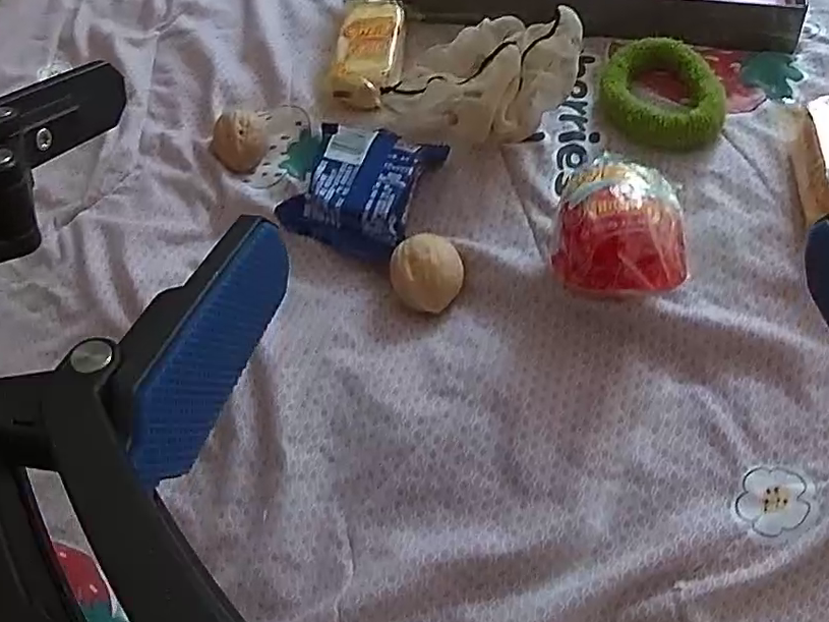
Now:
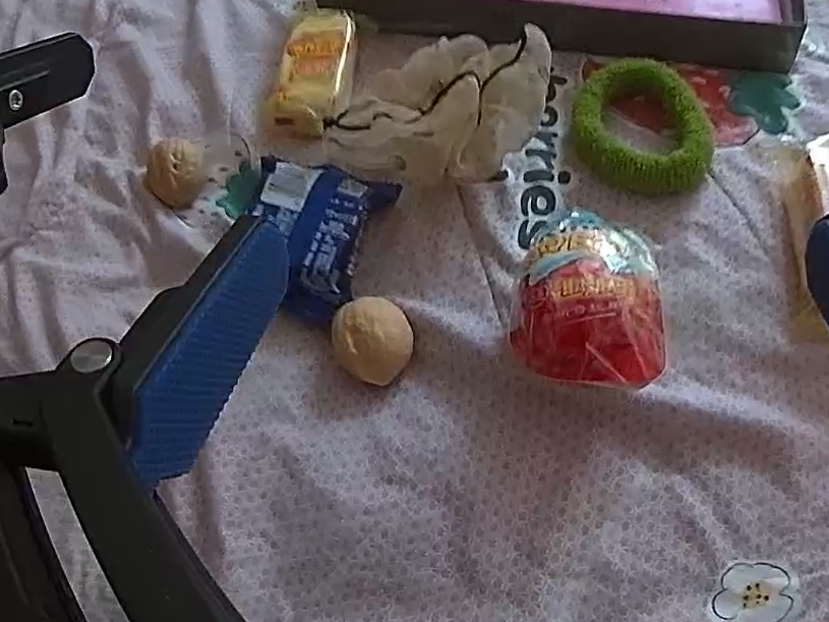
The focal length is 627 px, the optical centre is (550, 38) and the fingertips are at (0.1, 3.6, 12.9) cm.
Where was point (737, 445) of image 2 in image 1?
[753, 359]
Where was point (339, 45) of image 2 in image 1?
[390, 28]
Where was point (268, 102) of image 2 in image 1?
[325, 78]
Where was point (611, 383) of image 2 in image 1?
[641, 291]
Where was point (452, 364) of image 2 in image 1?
[498, 291]
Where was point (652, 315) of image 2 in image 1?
[674, 233]
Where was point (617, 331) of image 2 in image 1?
[646, 244]
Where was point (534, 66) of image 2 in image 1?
[568, 37]
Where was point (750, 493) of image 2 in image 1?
[766, 403]
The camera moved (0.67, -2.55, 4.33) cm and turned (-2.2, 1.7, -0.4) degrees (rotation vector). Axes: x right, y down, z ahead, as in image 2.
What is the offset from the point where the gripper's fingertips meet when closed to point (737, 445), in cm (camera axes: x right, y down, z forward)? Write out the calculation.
Same point in image 1: (753, 359)
Lens distortion: too large to triangulate
Depth by eye ≈ 18.5 cm
Right of the camera ≈ 6.8 cm
Down from the camera ≈ 14.8 cm
Offset = (right, down, depth) - fingertips = (6.8, 14.8, 18.5) - (0.1, 3.6, 12.9) = (6.7, 11.2, 5.6) cm
Between the fingers? no
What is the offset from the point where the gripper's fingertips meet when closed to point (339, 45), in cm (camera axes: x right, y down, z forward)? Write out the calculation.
Same point in image 1: (390, 28)
Lens distortion: small
Without the rotation = (390, 28) rotated by (2.2, -1.7, 0.4) degrees = (370, 3)
Disparity in y = 3 - 45 = -42 px
Pixels from centre = 3 - 38 = -35 px
Depth = (focal length * move down - pixels from centre * move ahead) / disparity = (627 * (-2.55) - (-35) * 4.33) / (-42) = (-1598.85 - (-151.55)) / (-42) = -1447.3 / (-42) = 34.5 cm
Right of the camera ≈ -12.1 cm
Down from the camera ≈ 0.4 cm
Offset = (right, down, depth) - fingertips = (-12.1, 0.4, 34.5) - (0.1, 3.6, 12.9) = (-12.2, -3.2, 21.6) cm
Between the fingers? no
